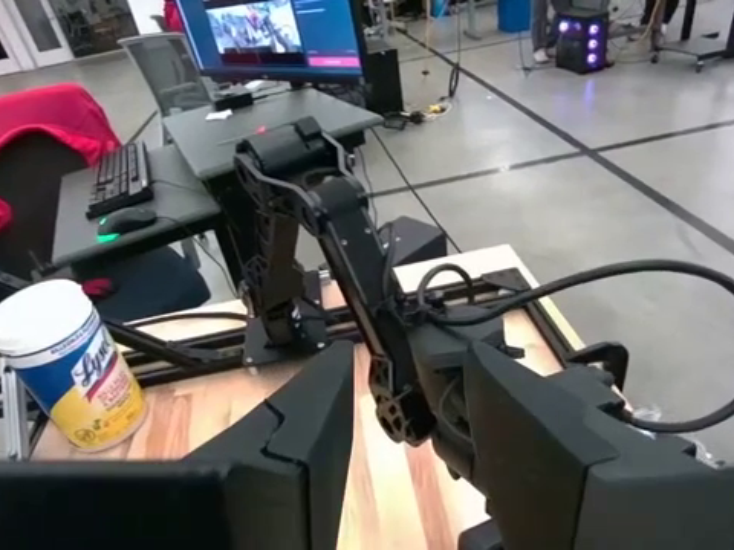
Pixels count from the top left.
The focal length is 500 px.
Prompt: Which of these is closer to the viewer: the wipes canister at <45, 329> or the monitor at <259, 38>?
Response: the wipes canister

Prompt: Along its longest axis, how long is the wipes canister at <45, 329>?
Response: 22.6 centimetres

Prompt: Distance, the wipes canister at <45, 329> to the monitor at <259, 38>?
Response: 81.9 centimetres

